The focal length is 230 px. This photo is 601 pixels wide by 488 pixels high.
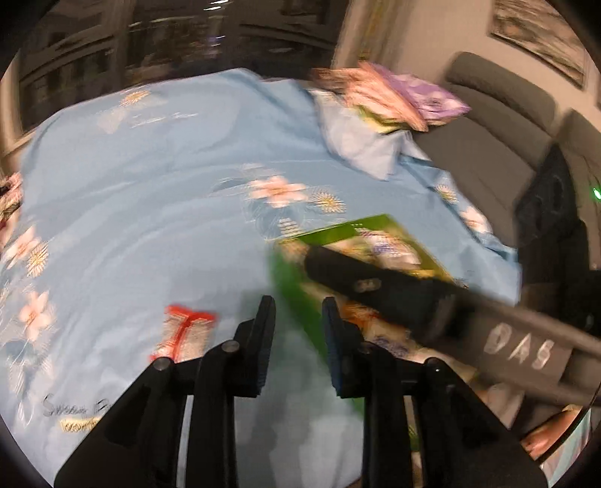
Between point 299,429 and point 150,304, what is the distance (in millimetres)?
225

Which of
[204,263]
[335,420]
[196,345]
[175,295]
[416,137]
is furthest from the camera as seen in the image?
[416,137]

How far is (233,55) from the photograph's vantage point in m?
0.83

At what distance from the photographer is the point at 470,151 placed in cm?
58.1

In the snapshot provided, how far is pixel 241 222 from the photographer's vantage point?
37.0cm

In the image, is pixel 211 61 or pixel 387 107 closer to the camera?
pixel 387 107

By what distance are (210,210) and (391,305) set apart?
1.202 feet

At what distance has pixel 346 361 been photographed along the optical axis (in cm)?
7.3

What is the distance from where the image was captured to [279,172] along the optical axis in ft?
1.64

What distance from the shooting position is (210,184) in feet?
1.39

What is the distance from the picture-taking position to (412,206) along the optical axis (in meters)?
0.55

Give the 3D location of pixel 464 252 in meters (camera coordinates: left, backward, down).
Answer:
(-0.379, -0.439, 0.014)

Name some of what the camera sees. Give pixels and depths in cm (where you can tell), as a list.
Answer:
- grey sofa (499, 112)
- light blue flowered cloth (157, 180): 40.3 cm
- red snack packet (186, 332): 22.3 cm
- green box (338, 232): 30.2 cm

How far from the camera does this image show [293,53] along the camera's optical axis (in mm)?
1034

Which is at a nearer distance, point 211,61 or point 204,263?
point 204,263

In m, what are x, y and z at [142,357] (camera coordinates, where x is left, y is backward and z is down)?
(0.176, -0.189, 0.124)

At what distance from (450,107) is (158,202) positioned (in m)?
0.95

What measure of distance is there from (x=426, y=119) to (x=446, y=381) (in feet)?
2.65
